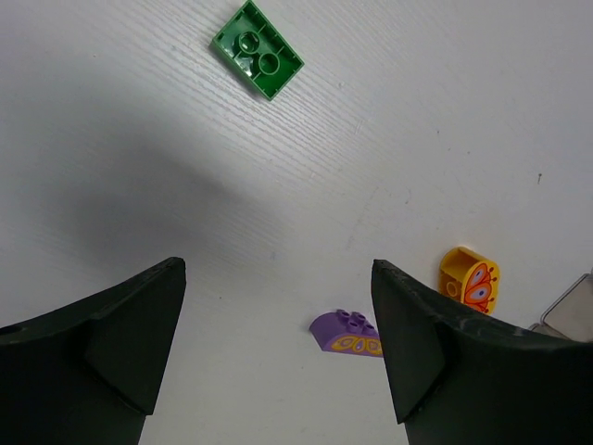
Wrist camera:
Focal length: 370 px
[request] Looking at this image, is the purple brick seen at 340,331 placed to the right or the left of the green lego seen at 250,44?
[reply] Right.
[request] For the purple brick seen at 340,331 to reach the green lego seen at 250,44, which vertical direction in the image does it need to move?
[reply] Up.
